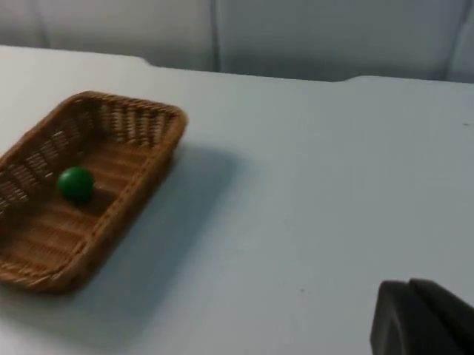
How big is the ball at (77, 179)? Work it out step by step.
Physical size ≈ 4.4 cm
Opposite edges: (68, 199), (84, 168)
Size in the image = sqrt((84 - 68)^2 + (199 - 168)^2) = 35 px
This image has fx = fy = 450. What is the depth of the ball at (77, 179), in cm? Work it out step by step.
Depth = focal length * physical size / size in the image = 450 * 4.4 / 35 = 56.6 cm
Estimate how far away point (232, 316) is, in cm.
45.7
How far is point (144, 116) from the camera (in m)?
0.64
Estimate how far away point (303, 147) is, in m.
0.65
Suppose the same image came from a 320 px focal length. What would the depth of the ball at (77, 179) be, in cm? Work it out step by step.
Depth = focal length * physical size / size in the image = 320 * 4.4 / 35 = 40.2 cm
